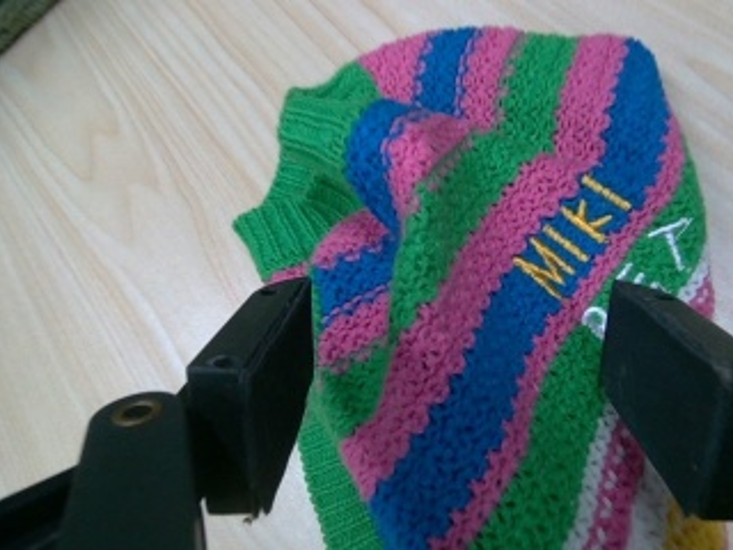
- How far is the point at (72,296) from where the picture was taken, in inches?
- 8.3 in
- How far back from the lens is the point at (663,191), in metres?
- 0.113 m
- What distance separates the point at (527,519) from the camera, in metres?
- 0.090 m
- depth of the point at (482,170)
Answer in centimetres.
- 12.1 cm
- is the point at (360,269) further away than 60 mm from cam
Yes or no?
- yes
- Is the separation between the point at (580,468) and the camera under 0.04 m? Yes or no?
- no
